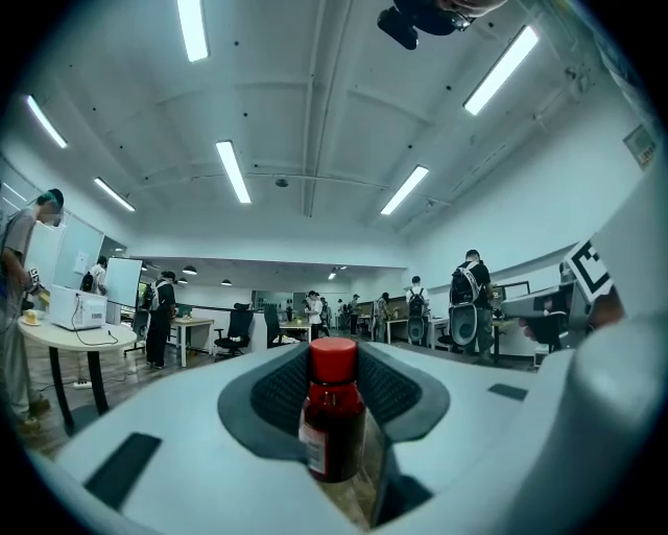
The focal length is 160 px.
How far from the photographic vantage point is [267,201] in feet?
11.369

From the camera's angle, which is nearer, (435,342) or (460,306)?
(460,306)

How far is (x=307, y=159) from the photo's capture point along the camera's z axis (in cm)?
235.1

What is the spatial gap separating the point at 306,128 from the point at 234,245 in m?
2.853

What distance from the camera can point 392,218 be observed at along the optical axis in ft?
12.995

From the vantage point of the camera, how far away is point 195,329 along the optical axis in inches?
100.98

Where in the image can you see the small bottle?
(335, 413)

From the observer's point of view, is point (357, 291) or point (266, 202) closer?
point (266, 202)

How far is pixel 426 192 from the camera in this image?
9.594ft

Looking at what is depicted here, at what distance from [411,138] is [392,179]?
2.951 feet

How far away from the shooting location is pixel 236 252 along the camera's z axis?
10.709 ft

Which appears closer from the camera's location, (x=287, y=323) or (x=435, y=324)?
(x=435, y=324)

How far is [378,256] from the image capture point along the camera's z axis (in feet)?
12.984

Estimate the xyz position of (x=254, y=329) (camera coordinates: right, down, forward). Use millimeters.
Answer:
(-1610, 1279, 2870)

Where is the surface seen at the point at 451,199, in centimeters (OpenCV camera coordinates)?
(247.2, -142.2, 269.9)

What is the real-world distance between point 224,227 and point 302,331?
3671mm

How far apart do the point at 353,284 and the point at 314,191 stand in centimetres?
396.2

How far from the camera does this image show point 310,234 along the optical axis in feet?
12.251
